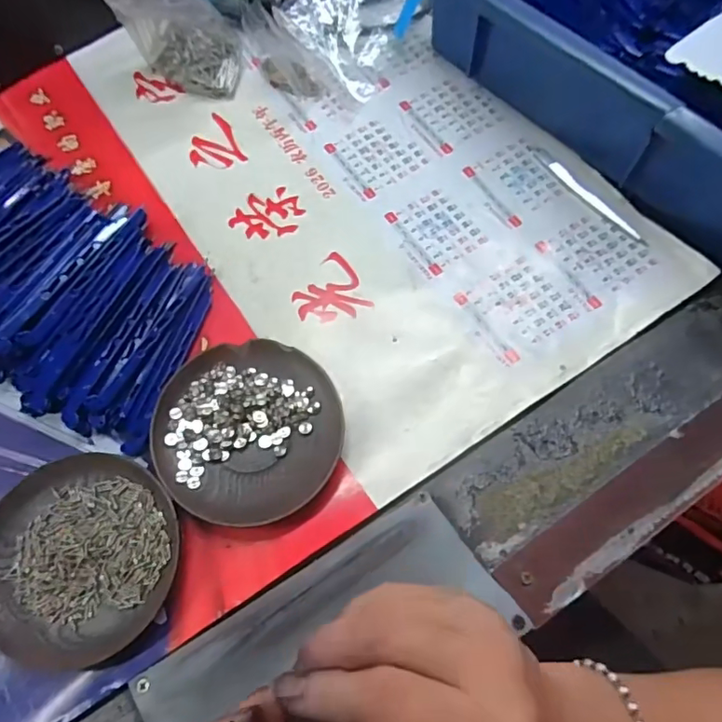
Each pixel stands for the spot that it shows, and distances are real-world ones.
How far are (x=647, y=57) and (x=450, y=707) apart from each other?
460mm

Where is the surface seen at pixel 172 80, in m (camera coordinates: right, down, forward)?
(-0.156, -0.226, 0.456)

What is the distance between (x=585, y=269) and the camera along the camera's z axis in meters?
0.387

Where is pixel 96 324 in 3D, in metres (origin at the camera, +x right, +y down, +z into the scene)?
(-0.173, -0.022, 0.346)

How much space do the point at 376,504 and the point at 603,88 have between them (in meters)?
0.299

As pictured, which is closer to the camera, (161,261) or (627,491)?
(627,491)

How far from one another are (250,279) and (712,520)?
0.713 meters

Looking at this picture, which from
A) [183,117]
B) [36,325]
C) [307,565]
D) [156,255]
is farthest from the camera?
[183,117]

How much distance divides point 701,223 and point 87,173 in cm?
44.0

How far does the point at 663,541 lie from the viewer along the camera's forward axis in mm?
825

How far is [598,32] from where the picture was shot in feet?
1.433

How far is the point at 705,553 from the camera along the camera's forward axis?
0.779m

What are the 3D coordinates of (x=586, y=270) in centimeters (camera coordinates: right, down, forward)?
(15.4, -6.0, 38.7)

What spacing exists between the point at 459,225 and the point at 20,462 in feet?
1.110

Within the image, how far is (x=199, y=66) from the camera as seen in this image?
446 mm

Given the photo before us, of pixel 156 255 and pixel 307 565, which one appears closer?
pixel 307 565

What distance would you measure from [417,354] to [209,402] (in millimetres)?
138

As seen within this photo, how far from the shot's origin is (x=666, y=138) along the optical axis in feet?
1.194

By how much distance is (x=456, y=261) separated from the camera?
15.36 inches

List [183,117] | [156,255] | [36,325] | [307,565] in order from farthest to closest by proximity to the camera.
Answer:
1. [183,117]
2. [156,255]
3. [36,325]
4. [307,565]

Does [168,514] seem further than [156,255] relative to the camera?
No

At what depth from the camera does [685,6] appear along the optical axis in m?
0.454

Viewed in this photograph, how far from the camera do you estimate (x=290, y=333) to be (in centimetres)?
36.5
